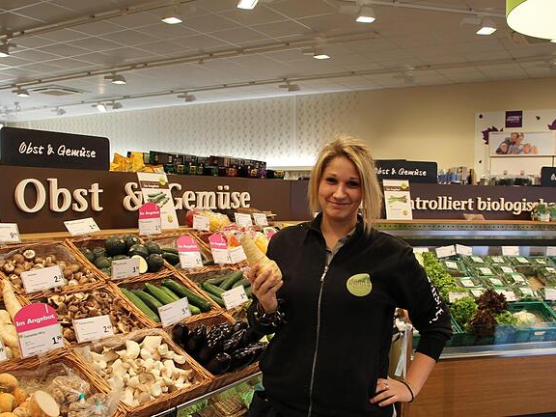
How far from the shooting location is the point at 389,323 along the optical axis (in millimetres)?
1793

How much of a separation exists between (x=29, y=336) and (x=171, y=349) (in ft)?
2.22

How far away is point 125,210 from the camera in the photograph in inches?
130

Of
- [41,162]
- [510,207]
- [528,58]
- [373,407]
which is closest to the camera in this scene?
[373,407]

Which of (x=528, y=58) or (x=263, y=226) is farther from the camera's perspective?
(x=528, y=58)

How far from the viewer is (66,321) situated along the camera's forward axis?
2.23 metres

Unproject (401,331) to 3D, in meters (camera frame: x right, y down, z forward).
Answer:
(0.64, 0.64, 2.81)

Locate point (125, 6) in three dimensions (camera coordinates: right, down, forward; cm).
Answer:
(-196, -260, 689)

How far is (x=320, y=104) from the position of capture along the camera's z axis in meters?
12.6

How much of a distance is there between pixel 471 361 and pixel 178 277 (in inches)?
77.7

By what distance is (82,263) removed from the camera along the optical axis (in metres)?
2.60

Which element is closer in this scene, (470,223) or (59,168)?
(59,168)

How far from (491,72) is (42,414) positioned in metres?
10.1

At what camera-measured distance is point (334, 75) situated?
10.6m

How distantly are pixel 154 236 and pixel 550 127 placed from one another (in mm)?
9475

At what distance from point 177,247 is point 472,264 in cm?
248

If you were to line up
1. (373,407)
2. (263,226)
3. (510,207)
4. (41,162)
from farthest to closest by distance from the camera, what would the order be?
1. (510,207)
2. (263,226)
3. (41,162)
4. (373,407)

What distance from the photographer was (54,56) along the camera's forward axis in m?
9.39

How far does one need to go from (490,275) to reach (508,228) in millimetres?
485

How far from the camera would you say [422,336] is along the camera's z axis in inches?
75.7

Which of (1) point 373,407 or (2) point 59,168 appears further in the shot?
(2) point 59,168

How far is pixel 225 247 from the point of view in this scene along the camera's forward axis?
3300 millimetres

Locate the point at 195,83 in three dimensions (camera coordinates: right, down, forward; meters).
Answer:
(-1.80, -2.72, 11.66)
